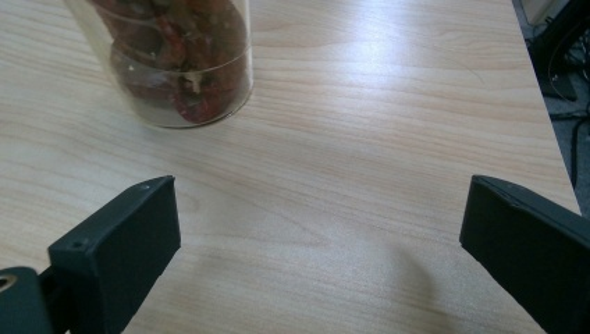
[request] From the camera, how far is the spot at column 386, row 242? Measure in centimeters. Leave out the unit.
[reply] 11.1
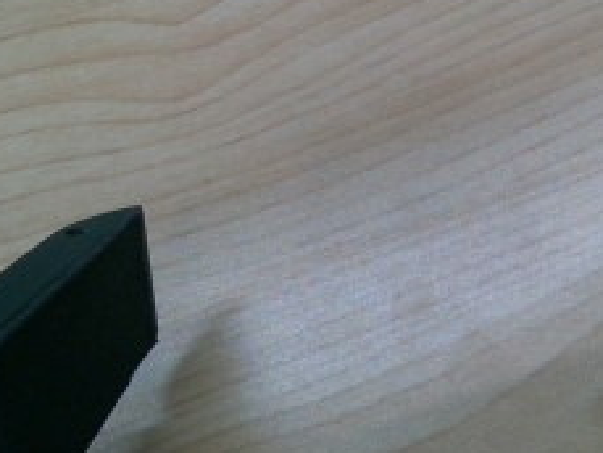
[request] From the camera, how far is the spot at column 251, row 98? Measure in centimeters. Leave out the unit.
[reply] 13.2
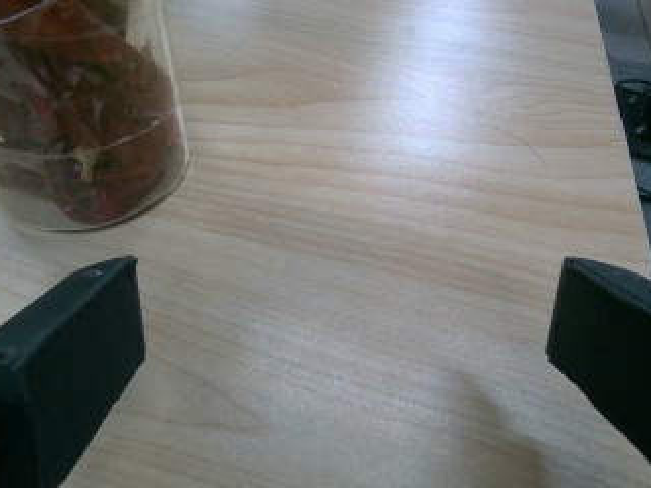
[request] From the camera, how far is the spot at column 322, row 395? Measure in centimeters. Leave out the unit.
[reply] 10.7
